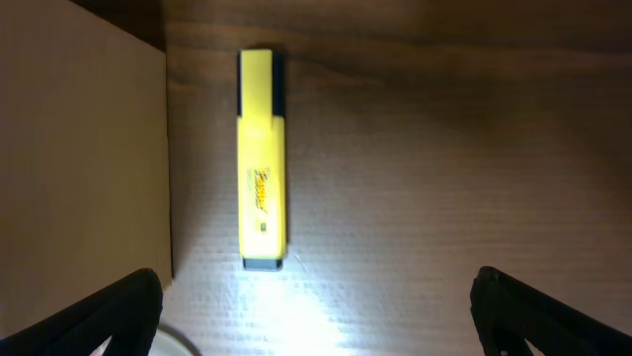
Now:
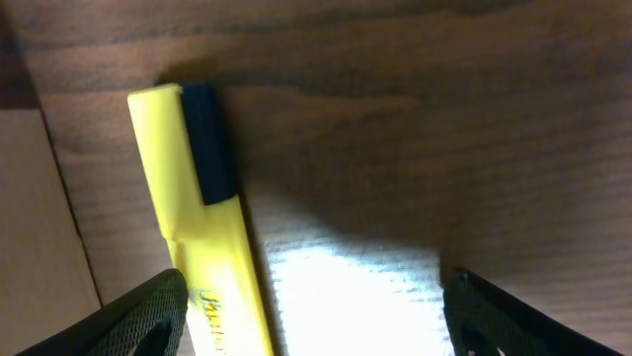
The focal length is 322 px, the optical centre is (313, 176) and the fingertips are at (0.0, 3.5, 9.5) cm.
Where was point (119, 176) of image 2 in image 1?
[205, 102]
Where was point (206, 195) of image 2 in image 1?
[274, 110]
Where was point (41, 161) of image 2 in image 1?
[158, 84]
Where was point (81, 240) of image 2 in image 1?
[168, 140]
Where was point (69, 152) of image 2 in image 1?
[176, 83]
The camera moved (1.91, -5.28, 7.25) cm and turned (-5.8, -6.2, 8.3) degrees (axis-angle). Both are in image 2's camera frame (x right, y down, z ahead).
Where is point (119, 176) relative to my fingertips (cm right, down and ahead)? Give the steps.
Same point in image 1: (205, 102)
Lens distortion: small
With the camera's turn undone = (205, 102) rotated by (5.8, 6.2, -8.3) degrees = (228, 84)
Shift in x = 228 - 119 = 109 px
Pixels from centre = 228 - 313 = -85 px
Depth = (focal length * move right - pixels from centre * move ahead) / shift = (322 * 1.91 - (-85) * 7.25) / 109 = (615.02 - (-616.25)) / 109 = 1231.27 / 109 = 11.3 cm
Right of the camera = (x - centre x) * depth / focal length = (119 - 313) * 11.3 / 322 = -6.8 cm
Down from the camera = (y - centre y) * depth / focal length = (176 - 176) * 11.3 / 322 = 0.0 cm
Offset = (right, down, depth) - fingertips = (-6.8, 0.0, 11.3) - (0.0, 3.5, 9.5) = (-6.8, -3.5, 1.8) cm
Would closing now pinch that exact spot? no
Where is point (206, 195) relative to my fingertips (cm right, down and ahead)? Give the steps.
Same point in image 1: (274, 110)
Lens distortion: small
With the camera's turn undone = (274, 110) rotated by (5.8, 6.2, -8.3) degrees = (297, 80)
Shift in y = 80 - 195 = -115 px
Pixels from centre = 80 - 176 = -96 px
Depth = (focal length * move down - pixels from centre * move ahead) / shift = (322 * (-5.28) - (-96) * 7.25) / (-115) = (-1700.16 - (-696)) / (-115) = -1004.16 / (-115) = 8.7 cm
Right of the camera = (x - centre x) * depth / focal length = (206 - 313) * 8.7 / 322 = -2.9 cm
Down from the camera = (y - centre y) * depth / focal length = (195 - 176) * 8.7 / 322 = 0.5 cm
Offset = (right, down, depth) - fingertips = (-2.9, 0.5, 8.7) - (0.0, 3.5, 9.5) = (-2.9, -3.0, -0.8) cm
Would closing now pinch that exact spot? no
